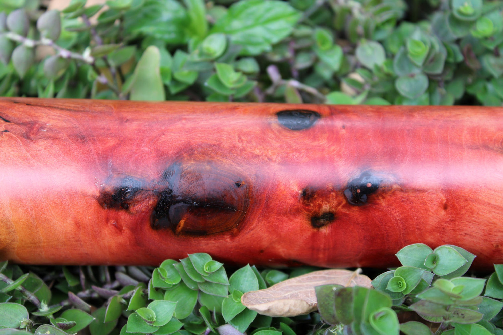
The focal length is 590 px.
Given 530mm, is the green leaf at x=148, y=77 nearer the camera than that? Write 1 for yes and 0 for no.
1
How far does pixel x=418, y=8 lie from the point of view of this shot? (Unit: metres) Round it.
0.31m
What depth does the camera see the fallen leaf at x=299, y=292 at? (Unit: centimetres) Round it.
21cm
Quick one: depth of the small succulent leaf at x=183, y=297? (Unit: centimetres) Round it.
21cm
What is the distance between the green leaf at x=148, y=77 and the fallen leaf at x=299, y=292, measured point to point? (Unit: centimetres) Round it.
12cm
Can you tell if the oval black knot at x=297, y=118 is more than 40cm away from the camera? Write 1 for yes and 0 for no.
0
